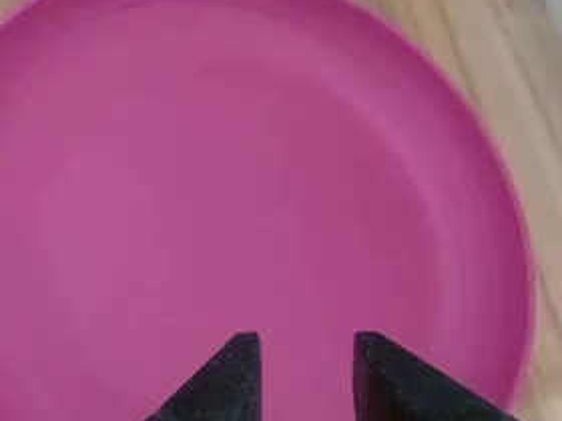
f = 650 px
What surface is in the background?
A pale, wood-like surface

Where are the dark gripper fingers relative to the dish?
The dark gripper fingers are in front of the dish, over its lower part.

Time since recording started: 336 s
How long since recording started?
It has been 336 seconds since recording started.

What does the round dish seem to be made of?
It seems to be made of plastic.

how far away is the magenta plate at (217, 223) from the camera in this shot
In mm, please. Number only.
216

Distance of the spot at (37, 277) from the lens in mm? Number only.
186

